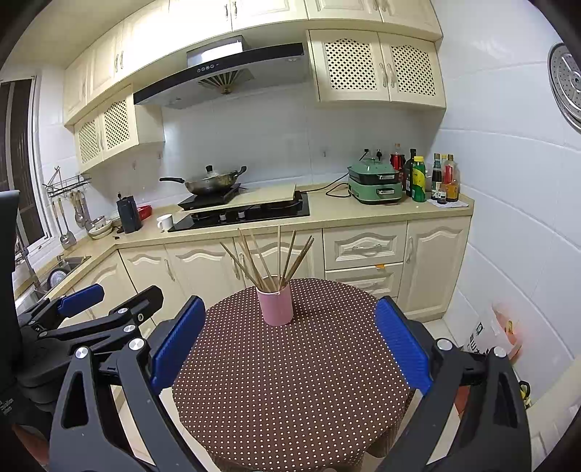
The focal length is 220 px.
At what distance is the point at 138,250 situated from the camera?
1.06m

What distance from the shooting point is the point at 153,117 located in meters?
1.15

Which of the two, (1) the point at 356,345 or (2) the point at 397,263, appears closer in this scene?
(1) the point at 356,345

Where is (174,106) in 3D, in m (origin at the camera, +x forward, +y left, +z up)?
(1.151, 0.763, 0.859)

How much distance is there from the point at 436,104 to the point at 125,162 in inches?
87.28

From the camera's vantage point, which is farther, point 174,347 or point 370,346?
point 370,346

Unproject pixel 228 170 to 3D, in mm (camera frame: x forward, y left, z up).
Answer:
(1421, 411, 445)

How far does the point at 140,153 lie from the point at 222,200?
993mm

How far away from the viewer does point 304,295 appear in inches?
24.99

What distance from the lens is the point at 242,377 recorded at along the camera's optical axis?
1.300 ft

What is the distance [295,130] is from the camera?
129.4 centimetres

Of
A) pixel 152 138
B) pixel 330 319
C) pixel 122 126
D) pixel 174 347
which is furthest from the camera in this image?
pixel 152 138

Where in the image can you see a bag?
(501,332)

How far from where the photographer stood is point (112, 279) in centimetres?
99.5

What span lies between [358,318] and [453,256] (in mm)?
854

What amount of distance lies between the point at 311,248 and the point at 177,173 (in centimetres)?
113.5

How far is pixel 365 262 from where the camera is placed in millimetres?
1009

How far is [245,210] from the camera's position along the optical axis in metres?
1.10
